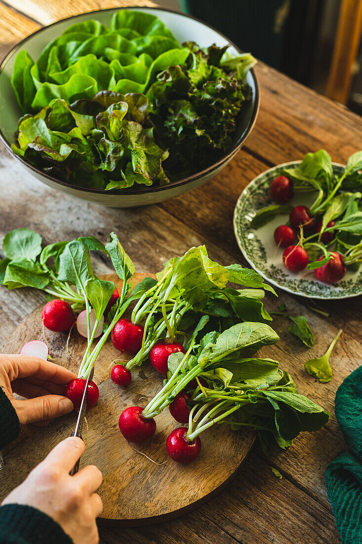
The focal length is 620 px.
Does the radish on plate at (331,269) surpass 3 inches in width? (Y/N)
=> N
Determine the physical width of the red radish at (136,425). Reply in plain English.
=> roughly 1 inch
